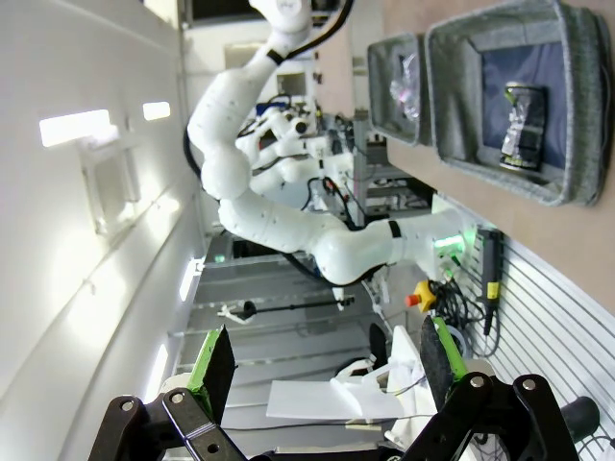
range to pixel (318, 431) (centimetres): 265
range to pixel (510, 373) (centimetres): 68
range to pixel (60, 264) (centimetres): 186
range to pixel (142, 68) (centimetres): 348
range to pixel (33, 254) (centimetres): 160
